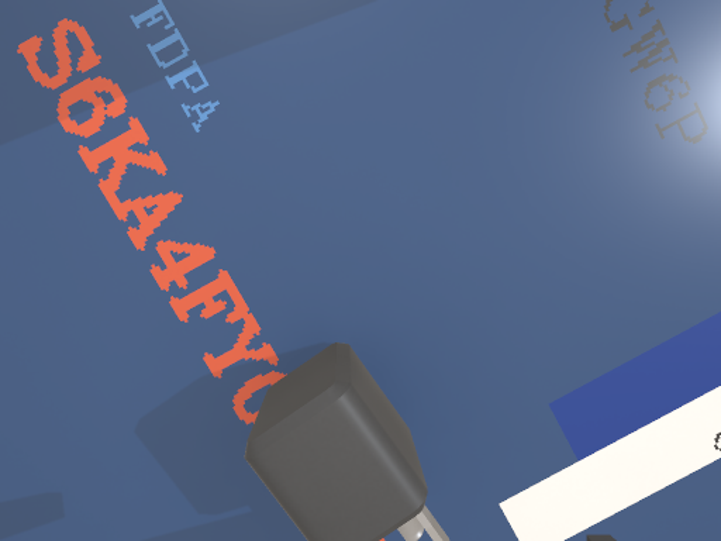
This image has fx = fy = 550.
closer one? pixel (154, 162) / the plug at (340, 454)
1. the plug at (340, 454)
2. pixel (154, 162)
1. the plug at (340, 454)
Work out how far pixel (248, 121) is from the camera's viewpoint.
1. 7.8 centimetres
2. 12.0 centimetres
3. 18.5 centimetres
2. 12.0 centimetres
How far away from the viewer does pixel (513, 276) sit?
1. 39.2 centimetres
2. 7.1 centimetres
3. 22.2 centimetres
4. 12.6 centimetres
4. 12.6 centimetres
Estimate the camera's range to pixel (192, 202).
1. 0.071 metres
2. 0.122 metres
2. 0.122 metres
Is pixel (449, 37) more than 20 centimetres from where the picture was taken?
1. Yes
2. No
2. No
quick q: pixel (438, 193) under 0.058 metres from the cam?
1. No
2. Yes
1. No
